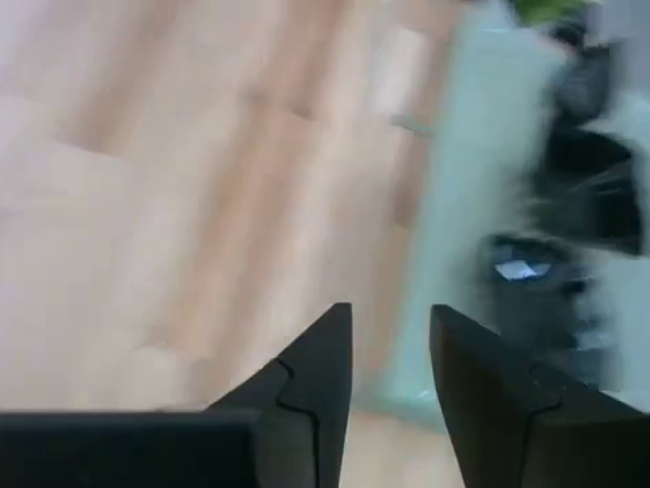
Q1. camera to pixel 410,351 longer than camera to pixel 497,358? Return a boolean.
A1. True

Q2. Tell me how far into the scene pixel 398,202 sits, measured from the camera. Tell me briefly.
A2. Depth: 18.4 inches.

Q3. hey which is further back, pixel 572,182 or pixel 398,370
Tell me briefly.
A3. That would be pixel 572,182.

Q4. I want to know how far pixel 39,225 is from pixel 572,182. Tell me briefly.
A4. About 16.4 inches apart.

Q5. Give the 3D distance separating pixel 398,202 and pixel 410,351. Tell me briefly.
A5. About 9.5 inches, straight-line.

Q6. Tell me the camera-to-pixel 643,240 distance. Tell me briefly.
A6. Pixel 643,240 sits about 12.4 inches away.

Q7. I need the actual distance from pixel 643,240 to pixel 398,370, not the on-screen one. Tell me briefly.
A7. It comes to 8.7 inches.

